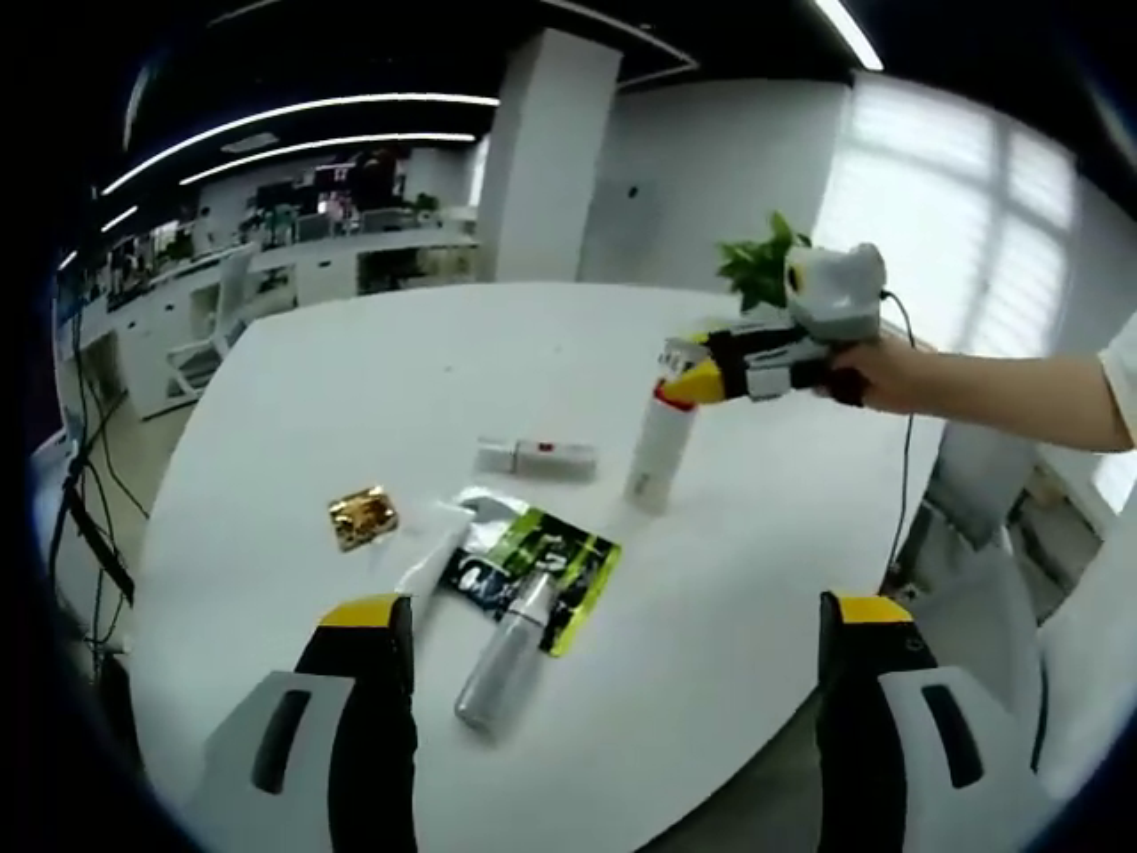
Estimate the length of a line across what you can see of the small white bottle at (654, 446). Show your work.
Actual span ≈ 4.0 cm
Endpoints: (638, 441), (680, 454)
Apparent span = √((680 - 638)² + (454 - 441)²) = 44 px
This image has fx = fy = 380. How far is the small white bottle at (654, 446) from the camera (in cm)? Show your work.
Depth = focal length × actual span / apparent span = 380 × 4.0 / 44 = 34.5 cm
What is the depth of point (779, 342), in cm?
29.4
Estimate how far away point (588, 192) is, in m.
2.486
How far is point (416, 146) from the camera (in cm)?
349.5
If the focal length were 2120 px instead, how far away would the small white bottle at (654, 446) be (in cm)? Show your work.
Depth = focal length × actual span / apparent span = 2120 × 4.0 / 44 = 192.7 cm
